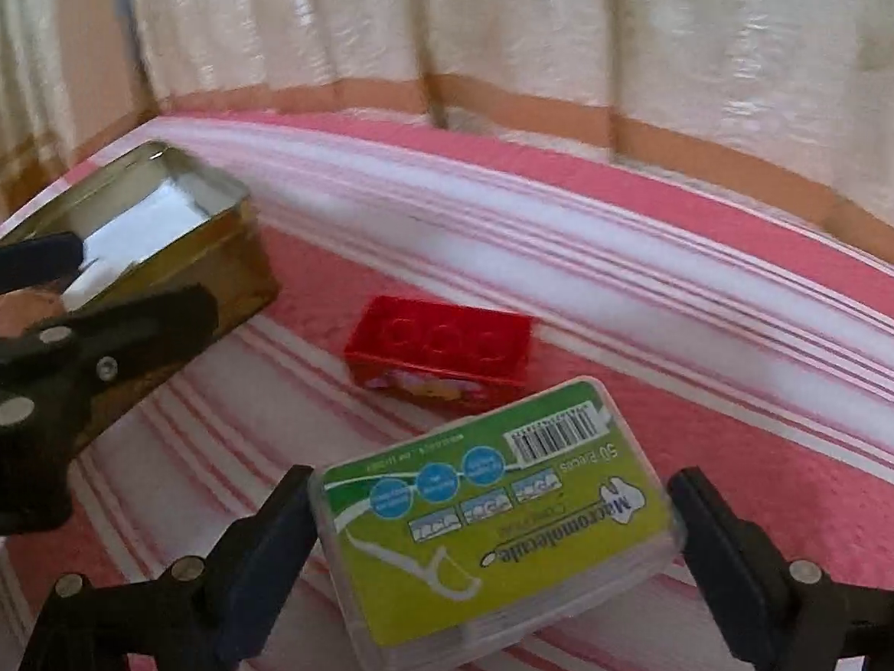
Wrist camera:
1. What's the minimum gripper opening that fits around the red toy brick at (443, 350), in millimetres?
around 36 millimetres
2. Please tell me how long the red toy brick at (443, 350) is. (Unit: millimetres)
around 62 millimetres
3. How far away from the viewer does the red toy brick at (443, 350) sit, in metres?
around 0.156 metres
